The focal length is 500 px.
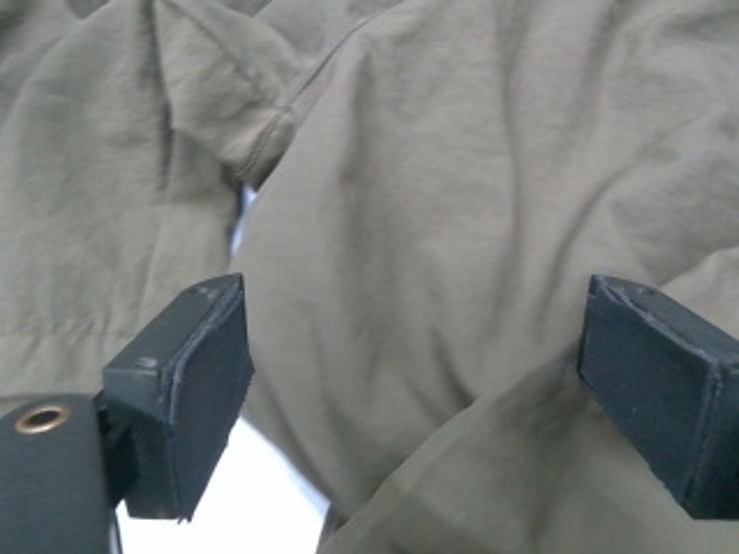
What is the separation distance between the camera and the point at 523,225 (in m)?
0.179

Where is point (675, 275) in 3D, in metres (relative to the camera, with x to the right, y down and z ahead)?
(0.104, 0.000, 0.169)

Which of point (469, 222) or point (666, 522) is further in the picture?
point (469, 222)

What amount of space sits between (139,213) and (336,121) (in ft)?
0.283

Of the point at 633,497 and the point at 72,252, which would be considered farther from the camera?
the point at 72,252

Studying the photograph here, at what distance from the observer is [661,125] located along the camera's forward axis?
0.191 m

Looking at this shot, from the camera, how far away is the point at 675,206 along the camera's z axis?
17.5 cm

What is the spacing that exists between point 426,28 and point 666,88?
0.323ft

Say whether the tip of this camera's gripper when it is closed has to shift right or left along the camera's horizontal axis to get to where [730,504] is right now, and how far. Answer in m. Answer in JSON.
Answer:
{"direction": "right", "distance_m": 0.042}

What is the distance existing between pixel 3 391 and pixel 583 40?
9.99 inches

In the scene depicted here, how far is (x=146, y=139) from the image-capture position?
0.207 meters

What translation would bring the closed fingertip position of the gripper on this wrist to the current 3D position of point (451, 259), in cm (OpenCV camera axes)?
(1.9, -1.2, 6.1)

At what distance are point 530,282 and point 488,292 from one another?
0.014 metres

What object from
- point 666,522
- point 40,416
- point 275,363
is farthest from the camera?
point 275,363

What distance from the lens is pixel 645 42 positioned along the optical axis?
0.670 feet

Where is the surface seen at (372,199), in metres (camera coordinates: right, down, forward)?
(0.001, -0.028, 0.183)

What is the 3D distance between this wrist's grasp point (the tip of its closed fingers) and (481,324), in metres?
0.061

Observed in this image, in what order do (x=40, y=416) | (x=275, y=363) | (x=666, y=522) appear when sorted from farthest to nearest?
(x=275, y=363) → (x=666, y=522) → (x=40, y=416)

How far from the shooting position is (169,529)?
0.489 ft

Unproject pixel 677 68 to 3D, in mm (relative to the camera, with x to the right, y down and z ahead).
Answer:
(124, -84, 199)

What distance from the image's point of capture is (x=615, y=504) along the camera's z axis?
0.397ft

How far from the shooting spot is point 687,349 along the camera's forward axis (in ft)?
0.236

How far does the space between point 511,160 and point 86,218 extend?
16.6cm

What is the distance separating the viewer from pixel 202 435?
0.244 ft

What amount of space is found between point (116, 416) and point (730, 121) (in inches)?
8.88

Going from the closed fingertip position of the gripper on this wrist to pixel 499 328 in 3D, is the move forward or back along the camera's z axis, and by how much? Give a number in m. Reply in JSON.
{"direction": "forward", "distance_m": 0.053}
